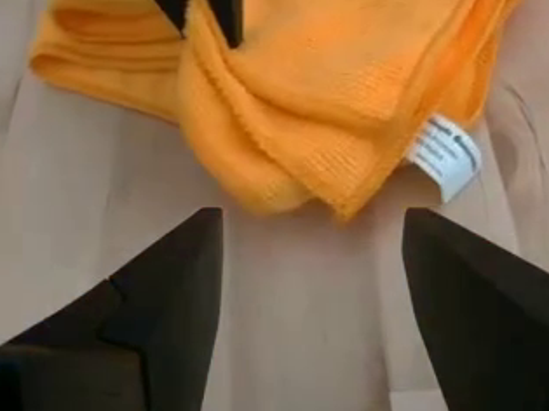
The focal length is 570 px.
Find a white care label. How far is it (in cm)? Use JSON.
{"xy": [452, 155], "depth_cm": 18.1}
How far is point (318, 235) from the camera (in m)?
0.187
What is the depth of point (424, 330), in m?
0.096
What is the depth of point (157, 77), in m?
0.222
